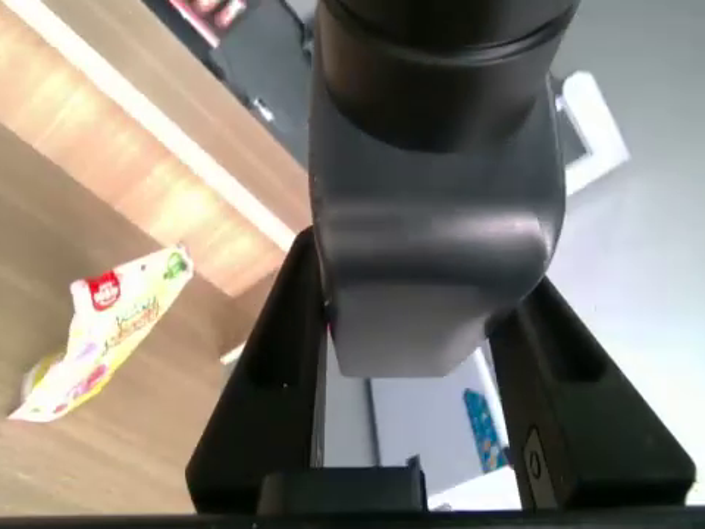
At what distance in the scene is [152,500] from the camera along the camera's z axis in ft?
1.93

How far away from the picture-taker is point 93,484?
0.54 meters

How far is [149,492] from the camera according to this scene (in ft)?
1.93

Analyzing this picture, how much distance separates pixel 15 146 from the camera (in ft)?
2.01

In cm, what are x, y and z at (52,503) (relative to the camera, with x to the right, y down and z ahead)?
(-31.0, 24.7, 49.4)

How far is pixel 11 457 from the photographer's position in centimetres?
48.3

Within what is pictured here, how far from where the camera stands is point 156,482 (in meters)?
0.60

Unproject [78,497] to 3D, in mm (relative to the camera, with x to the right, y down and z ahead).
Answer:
(-298, 254, 521)

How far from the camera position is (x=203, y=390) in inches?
28.67

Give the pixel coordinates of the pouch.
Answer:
[110,346]

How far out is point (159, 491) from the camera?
23.65 inches
